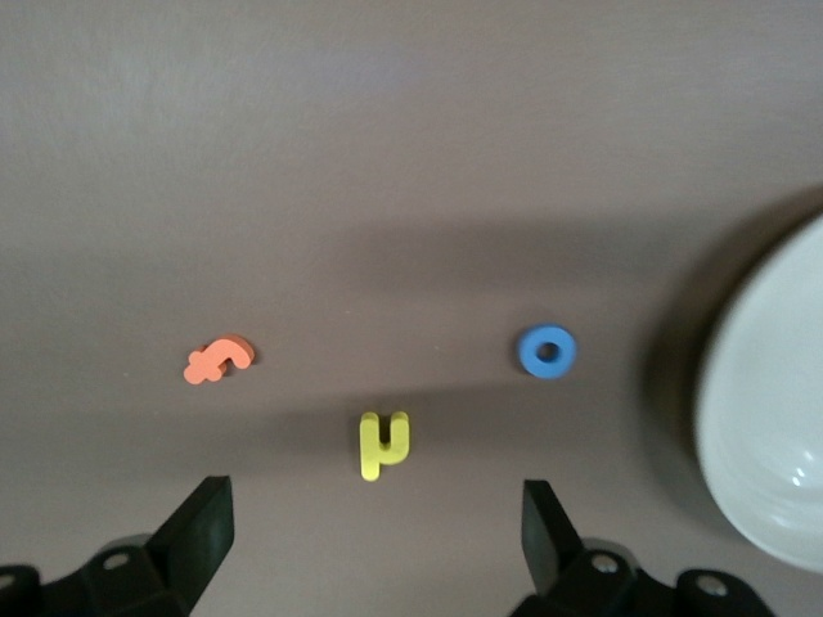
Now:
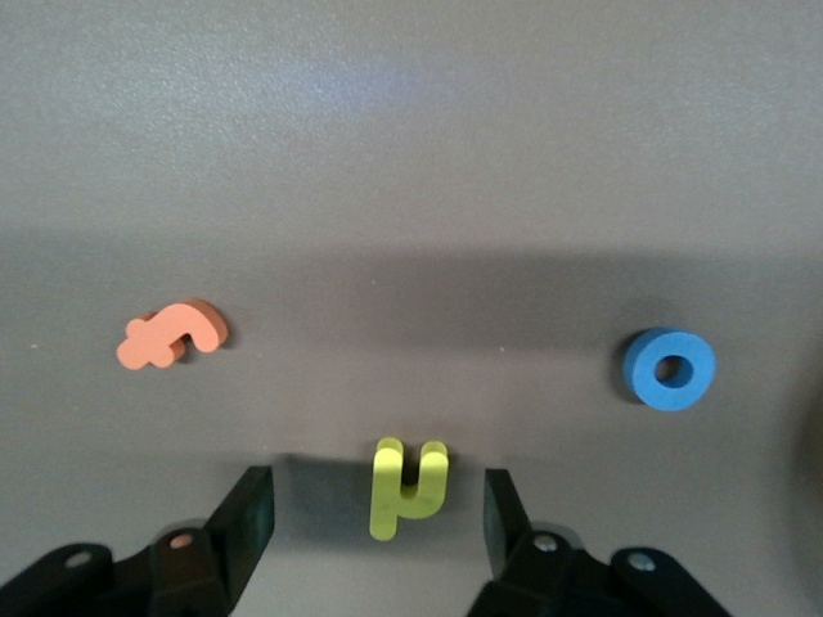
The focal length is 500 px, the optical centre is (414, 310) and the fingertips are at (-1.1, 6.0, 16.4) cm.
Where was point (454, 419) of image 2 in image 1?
[410, 395]
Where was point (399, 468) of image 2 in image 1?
[377, 431]
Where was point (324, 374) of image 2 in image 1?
[321, 375]
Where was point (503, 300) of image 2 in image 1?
[434, 316]
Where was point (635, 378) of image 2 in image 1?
[525, 359]
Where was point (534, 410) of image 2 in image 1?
[461, 384]
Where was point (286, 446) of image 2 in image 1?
[299, 424]
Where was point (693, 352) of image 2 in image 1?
[560, 340]
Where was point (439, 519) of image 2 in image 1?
[407, 463]
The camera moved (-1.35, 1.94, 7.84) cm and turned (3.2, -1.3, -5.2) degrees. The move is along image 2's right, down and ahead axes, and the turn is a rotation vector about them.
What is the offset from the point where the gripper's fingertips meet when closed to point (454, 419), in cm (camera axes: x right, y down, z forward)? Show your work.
Same point in image 1: (410, 395)
Lens distortion: small
With the camera's turn undone = (410, 395) rotated by (-3.2, 1.3, 5.2) degrees = (412, 424)
Disparity in x = 412 - 454 = -42 px
Pixels from centre = 412 - 414 = -2 px
Depth = (focal length * move right - pixels from centre * move ahead) / disparity = (500 * (-1.35) - (-2) * 7.84) / (-42) = (-675 - (-15.68)) / (-42) = -659.32 / (-42) = 15.7 cm
Right of the camera = (x - centre x) * depth / focal length = (454 - 414) * 15.7 / 500 = 1.3 cm
Down from the camera = (y - centre y) * depth / focal length = (419 - 310) * 15.7 / 500 = 3.4 cm
From the fingertips = (right, down, depth) - fingertips = (1.3, 3.4, 15.7) - (-1.1, 6.0, 16.4) = (2.4, -2.6, -0.7) cm
If I closed now, would that point be between the fingertips? no
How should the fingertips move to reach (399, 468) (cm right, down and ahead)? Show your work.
Same point in image 1: (377, 431)
Lens distortion: small
With the camera's turn undone = (377, 431) rotated by (-3.2, 1.3, 5.2) degrees = (376, 457)
Disparity in x = 376 - 399 = -23 px
Pixels from centre = 376 - 414 = -38 px
Depth = (focal length * move right - pixels from centre * move ahead) / disparity = (500 * (-1.35) - (-38) * 7.84) / (-23) = (-675 - (-297.92)) / (-23) = -377.08 / (-23) = 16.4 cm
Right of the camera = (x - centre x) * depth / focal length = (399 - 414) * 16.4 / 500 = -0.5 cm
Down from the camera = (y - centre y) * depth / focal length = (468 - 310) * 16.4 / 500 = 5.2 cm
From the fingertips = (right, down, depth) - fingertips = (-0.5, 5.2, 16.4) - (-1.1, 6.0, 16.4) = (0.6, -0.8, 0.0) cm
If I closed now, would that point be between the fingertips? yes
